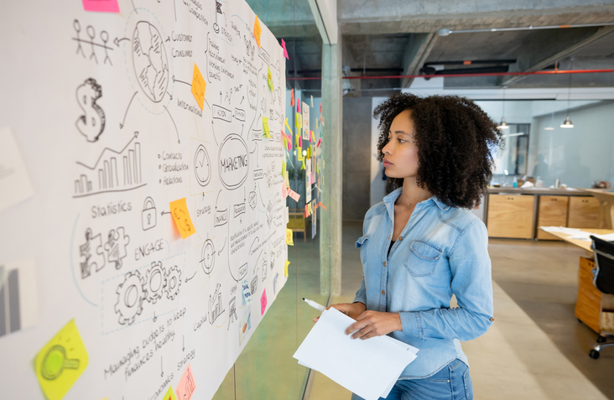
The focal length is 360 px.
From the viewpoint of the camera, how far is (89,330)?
50cm

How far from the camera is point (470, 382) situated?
4.21 feet

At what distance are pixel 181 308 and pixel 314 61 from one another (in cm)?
271

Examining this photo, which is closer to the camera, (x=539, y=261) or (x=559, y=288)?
(x=559, y=288)

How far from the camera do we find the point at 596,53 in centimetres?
790

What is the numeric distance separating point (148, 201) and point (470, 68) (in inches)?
372

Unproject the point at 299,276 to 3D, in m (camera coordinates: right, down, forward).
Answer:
(-0.05, 0.49, 2.33)

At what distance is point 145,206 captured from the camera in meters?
0.62

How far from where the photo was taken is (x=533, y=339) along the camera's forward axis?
347 centimetres

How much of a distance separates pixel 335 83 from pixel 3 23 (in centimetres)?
397

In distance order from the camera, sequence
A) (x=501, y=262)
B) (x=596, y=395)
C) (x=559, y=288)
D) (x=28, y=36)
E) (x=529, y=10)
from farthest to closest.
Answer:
(x=501, y=262), (x=559, y=288), (x=529, y=10), (x=596, y=395), (x=28, y=36)

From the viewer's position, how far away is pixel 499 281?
5.11m

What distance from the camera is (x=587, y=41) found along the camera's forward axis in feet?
18.5

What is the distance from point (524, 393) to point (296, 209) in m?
2.18

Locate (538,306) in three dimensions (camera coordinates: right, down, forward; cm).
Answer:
(271, 125, 425)

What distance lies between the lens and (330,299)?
14.4ft

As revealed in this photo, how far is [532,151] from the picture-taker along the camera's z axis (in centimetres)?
847

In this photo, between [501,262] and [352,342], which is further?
[501,262]

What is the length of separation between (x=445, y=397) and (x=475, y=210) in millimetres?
7531

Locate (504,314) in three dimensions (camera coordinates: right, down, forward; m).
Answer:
(2.18, 1.27, 4.02)

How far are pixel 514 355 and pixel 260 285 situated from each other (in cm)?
288

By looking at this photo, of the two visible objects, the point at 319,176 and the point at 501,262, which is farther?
the point at 501,262

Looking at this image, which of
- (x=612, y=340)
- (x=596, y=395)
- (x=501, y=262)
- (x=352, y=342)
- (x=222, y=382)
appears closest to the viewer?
(x=222, y=382)
